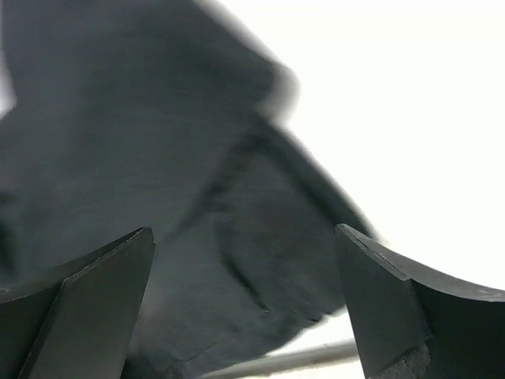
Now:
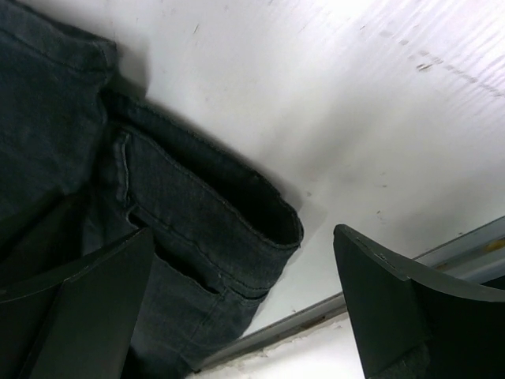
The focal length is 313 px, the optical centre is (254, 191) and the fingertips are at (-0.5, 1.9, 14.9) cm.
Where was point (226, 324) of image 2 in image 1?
[254, 342]
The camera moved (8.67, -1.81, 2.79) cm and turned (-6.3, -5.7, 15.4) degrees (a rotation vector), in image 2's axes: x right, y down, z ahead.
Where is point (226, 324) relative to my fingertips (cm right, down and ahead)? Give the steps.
In image 1: (254, 342)
Lens distortion: small
With the camera's turn undone = (254, 342) rotated by (6.3, 5.7, -15.4) degrees = (319, 294)
Parallax in x = 319 − 226 = 93 px
Pixels from centre = 319 − 254 = 65 px
Depth = (focal length × move right − pixels from centre × move ahead) ÷ parallax = (313 × 8.67 − 65 × 2.79) ÷ 93 = (2713.71 − 181.35) ÷ 93 = 2532.36 ÷ 93 = 27.2 cm
Right of the camera = (x − centre x) × depth ÷ focal length = (226 − 254) × 27.2 ÷ 313 = -2.4 cm
Down from the camera = (y − centre y) × depth ÷ focal length = (324 − 191) × 27.2 ÷ 313 = 11.6 cm
From the fingertips = (right, down, depth) − fingertips = (-2.4, 11.6, 27.2) − (-0.5, 1.9, 14.9) = (-1.9, 9.7, 12.3) cm
Would closing now pinch that exact spot? no
